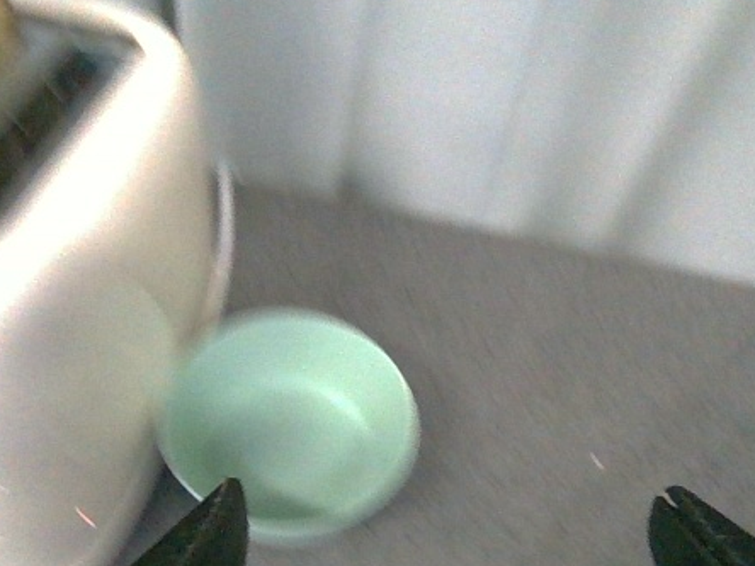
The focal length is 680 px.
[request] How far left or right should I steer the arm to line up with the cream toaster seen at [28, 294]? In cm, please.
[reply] 10.9 left
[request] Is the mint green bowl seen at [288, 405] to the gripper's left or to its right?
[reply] left
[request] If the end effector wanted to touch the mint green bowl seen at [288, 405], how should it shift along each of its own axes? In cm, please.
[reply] 6.0 left, 13.4 down, 23.2 forward
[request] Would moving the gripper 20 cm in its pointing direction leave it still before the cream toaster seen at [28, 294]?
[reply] No
